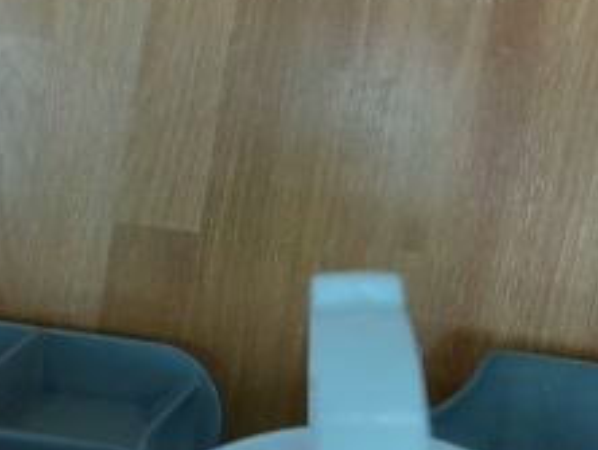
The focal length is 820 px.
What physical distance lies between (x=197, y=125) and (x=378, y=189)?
6.2 centimetres

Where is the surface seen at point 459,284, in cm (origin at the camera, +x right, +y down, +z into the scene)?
(5.2, 1.9, 27.0)

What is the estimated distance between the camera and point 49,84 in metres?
0.258

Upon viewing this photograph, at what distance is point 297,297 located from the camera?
267mm

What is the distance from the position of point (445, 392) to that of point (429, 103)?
9.4cm

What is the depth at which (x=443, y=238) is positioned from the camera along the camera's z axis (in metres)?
0.268

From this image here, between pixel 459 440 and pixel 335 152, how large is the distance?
9.6cm

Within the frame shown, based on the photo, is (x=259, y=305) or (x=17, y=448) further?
(x=259, y=305)

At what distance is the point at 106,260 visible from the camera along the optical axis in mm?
262

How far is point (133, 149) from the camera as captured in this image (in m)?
0.260

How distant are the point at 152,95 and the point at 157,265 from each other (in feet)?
0.177

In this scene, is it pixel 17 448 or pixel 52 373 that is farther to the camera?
pixel 52 373

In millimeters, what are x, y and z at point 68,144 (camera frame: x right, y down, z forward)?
(-73, -26, 259)

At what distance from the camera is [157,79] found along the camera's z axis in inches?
10.21

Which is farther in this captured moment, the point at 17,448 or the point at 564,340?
the point at 564,340

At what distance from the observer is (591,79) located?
26.7 cm

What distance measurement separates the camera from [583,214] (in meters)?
0.270

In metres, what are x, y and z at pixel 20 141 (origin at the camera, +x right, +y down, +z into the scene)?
(-0.088, -0.026, 0.258)

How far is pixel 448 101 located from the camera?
265mm

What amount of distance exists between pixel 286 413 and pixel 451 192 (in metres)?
0.089
